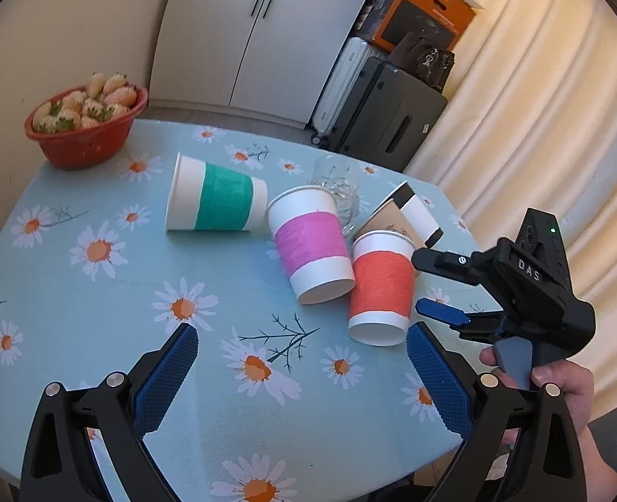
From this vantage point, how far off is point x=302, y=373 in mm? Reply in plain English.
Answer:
That's 198 millimetres.
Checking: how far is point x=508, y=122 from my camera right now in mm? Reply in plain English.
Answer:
Depth: 738 millimetres.
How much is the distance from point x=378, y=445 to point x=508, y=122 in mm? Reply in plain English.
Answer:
It's about 1173 millimetres.
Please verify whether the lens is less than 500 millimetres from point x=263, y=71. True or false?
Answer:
false
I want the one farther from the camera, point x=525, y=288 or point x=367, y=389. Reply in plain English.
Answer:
Point x=367, y=389, I'd say.
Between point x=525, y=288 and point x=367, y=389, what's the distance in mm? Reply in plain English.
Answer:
Approximately 156 millimetres.
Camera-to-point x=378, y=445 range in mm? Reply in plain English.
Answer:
The depth is 173 millimetres.
